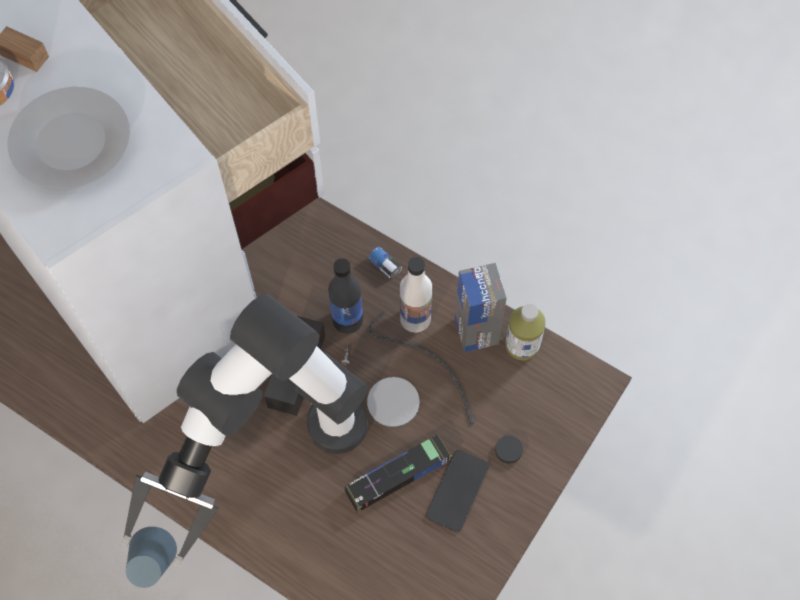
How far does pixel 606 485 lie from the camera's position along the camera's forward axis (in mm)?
2939

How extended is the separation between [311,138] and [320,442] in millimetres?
588

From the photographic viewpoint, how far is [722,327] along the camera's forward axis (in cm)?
312.7

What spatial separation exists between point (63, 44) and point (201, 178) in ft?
1.056

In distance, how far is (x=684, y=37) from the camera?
354.8 cm

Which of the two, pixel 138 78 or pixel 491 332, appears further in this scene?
pixel 491 332

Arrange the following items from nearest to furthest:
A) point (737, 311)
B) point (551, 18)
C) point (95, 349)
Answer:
1. point (95, 349)
2. point (737, 311)
3. point (551, 18)

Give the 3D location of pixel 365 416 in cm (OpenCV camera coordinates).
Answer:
(-6.4, 21.6, 215.4)

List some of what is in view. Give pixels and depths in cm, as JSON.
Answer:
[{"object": "cap", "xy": [508, 449], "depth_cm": 214.4}, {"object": "box", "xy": [397, 473], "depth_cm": 210.6}]

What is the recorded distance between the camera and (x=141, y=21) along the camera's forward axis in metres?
1.990

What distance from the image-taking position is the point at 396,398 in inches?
86.65

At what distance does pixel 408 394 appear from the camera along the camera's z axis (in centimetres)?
220.4

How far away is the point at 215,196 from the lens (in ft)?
5.769

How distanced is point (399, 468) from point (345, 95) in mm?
1640

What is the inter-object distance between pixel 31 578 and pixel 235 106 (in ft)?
4.945

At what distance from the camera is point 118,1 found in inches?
79.10

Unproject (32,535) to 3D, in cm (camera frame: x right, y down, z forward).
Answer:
(-91.5, 58.6, 289.2)

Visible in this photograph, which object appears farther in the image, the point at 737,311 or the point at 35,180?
the point at 737,311
